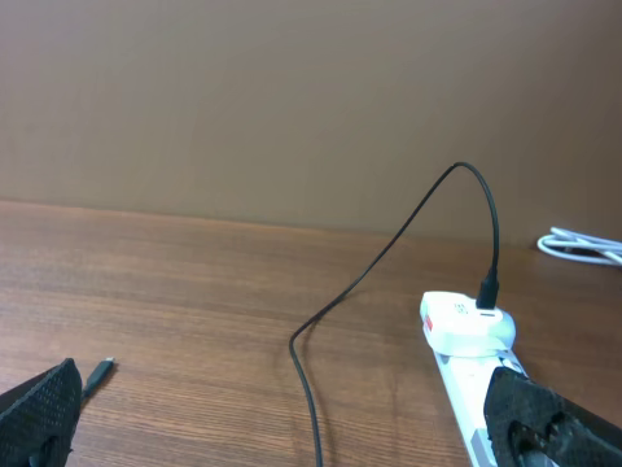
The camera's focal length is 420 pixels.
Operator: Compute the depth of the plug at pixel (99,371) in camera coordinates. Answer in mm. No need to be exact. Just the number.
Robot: 331
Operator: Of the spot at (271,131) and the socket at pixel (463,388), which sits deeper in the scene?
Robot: spot at (271,131)
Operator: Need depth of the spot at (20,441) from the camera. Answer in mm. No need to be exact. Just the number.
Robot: 71
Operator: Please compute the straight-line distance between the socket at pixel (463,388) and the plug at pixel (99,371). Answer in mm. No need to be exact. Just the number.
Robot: 288
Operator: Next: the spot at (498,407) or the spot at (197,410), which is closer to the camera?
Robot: spot at (498,407)
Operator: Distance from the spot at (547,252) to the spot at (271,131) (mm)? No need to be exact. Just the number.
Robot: 418
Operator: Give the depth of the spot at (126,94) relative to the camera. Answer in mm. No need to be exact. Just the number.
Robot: 564
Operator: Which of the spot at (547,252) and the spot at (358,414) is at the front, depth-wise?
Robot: spot at (358,414)
